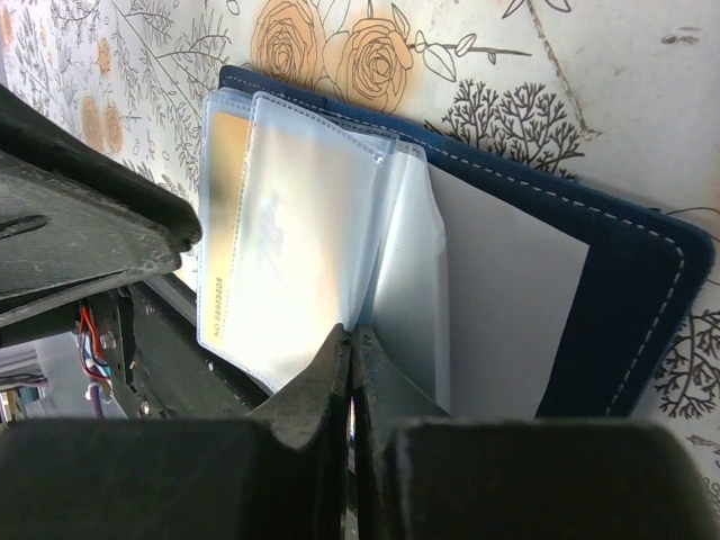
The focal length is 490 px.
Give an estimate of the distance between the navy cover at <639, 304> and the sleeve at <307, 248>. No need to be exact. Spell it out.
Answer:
nine centimetres
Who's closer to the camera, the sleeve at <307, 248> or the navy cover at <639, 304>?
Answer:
the navy cover
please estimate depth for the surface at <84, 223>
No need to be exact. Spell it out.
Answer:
thirteen centimetres
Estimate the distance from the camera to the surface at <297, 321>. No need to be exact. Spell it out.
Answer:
sixteen centimetres
